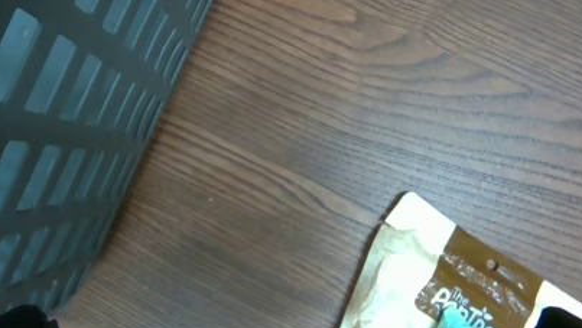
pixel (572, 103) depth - 327 millimeters
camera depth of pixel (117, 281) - 330 millimeters
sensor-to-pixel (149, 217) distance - 332 millimeters
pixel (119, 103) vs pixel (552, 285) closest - pixel (119, 103)
